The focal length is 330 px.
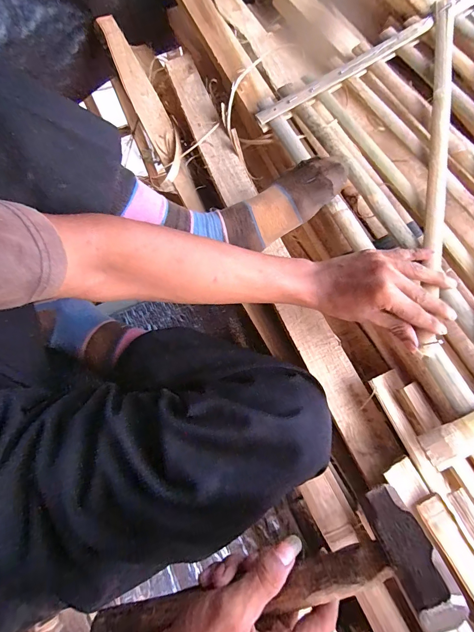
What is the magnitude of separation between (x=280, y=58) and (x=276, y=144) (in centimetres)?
16.1

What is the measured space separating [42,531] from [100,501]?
5.9cm

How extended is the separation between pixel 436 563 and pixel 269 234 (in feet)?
1.007

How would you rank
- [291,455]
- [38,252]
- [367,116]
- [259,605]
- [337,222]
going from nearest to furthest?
[38,252] < [259,605] < [291,455] < [337,222] < [367,116]

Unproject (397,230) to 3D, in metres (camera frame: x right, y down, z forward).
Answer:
(0.188, -0.104, 0.376)

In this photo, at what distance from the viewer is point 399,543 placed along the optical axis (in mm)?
246

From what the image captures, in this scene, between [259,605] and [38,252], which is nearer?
[38,252]

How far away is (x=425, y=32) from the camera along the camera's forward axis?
41.9cm

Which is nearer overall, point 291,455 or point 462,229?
point 291,455

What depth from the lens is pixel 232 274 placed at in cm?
30.5

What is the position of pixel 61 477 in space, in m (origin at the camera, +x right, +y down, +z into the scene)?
(-0.170, 0.152, 0.330)

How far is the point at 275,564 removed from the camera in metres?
0.254

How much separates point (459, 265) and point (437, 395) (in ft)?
0.476

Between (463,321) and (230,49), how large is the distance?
52.9 cm

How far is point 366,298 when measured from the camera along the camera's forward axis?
1.062 feet

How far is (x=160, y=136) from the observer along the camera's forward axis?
509 millimetres

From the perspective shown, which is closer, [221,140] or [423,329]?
[423,329]

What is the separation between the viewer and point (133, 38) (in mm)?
642

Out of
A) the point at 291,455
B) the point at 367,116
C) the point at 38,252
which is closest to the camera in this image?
the point at 38,252

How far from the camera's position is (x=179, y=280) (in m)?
0.284

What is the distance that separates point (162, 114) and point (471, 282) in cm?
51.8

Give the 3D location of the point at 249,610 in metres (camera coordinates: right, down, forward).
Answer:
(0.008, 0.190, 0.238)

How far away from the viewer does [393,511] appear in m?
0.263
